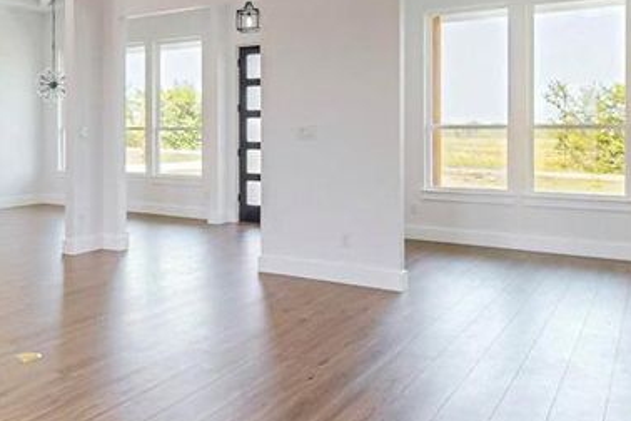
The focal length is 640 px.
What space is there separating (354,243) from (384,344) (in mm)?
1455

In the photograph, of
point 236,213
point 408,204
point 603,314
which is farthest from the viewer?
point 236,213

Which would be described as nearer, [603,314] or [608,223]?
[603,314]

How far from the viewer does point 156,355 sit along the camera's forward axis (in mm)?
3570

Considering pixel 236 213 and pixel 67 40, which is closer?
pixel 67 40

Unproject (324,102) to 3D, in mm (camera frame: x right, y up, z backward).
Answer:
(56, 906, -5193)

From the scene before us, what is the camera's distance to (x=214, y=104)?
8548 millimetres

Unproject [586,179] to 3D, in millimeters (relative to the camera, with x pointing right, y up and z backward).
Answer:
(2607, 348, -6465)

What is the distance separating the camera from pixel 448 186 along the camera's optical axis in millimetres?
7215

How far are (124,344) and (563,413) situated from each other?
89.8 inches

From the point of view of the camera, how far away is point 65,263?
5.85 m

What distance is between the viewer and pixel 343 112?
512 centimetres

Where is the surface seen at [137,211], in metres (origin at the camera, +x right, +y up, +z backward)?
(-2.66, 0.03, -9.37)

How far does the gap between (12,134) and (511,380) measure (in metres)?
8.81

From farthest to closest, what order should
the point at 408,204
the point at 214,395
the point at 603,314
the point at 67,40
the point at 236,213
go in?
the point at 236,213 > the point at 408,204 > the point at 67,40 > the point at 603,314 > the point at 214,395

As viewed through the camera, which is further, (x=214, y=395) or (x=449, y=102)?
(x=449, y=102)

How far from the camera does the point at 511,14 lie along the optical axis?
6573mm

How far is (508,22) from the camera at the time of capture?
6628mm

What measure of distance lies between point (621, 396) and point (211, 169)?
20.7ft

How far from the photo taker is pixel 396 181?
16.3ft

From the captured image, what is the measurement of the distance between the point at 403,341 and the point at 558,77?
3828 mm

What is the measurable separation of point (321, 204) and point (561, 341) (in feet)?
6.90

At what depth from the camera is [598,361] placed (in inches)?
144
